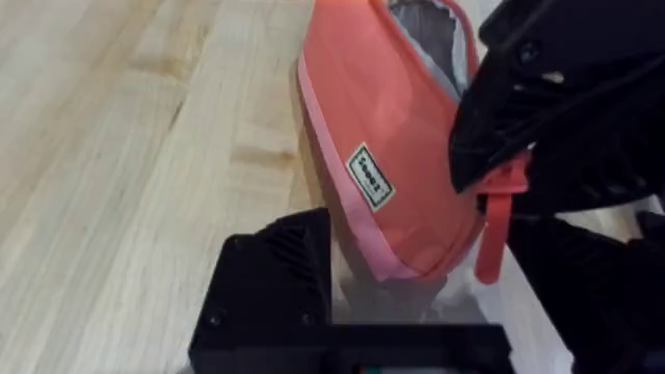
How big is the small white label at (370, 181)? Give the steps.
Physical size ≈ 3.6 cm
Opposite edges: (353, 154), (385, 203)
Size in pixels = sqrt((385 - 353)^2 + (203 - 154)^2) = 59 px
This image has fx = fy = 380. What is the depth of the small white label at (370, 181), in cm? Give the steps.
Depth = focal length * physical size / size in pixels = 380 * 3.6 / 59 = 23.2 cm
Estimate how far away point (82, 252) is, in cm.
21.2
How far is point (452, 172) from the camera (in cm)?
16.1
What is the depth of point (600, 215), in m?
0.339
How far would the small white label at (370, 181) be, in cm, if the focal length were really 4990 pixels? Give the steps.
Depth = focal length * physical size / size in pixels = 4990 * 3.6 / 59 = 304.5 cm
